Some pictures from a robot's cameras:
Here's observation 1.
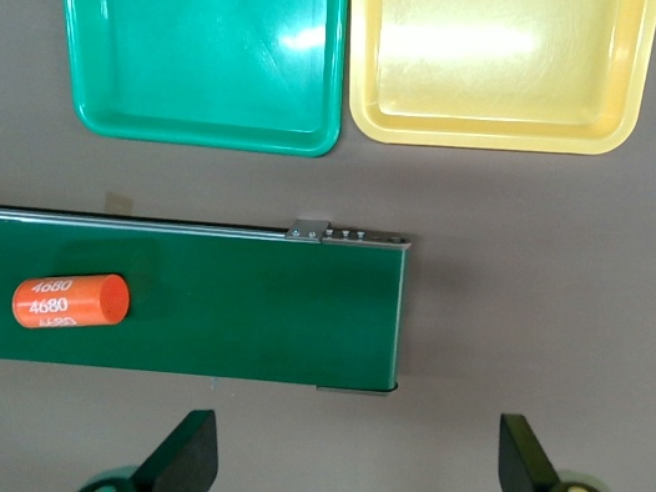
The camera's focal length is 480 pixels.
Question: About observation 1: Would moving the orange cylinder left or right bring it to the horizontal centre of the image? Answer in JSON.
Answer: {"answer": "right"}

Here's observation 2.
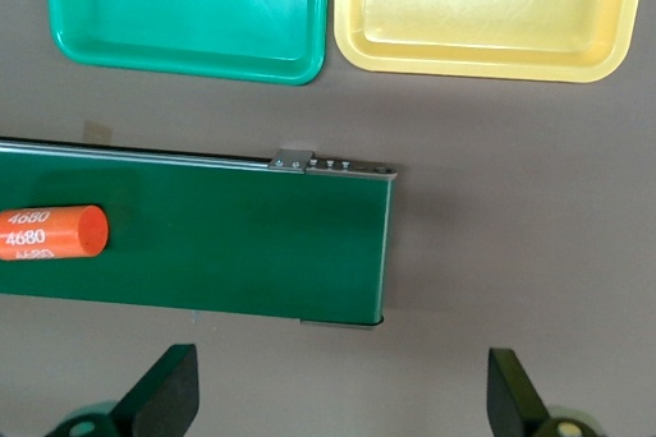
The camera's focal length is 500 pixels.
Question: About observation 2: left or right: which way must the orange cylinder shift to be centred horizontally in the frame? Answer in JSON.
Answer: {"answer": "right"}

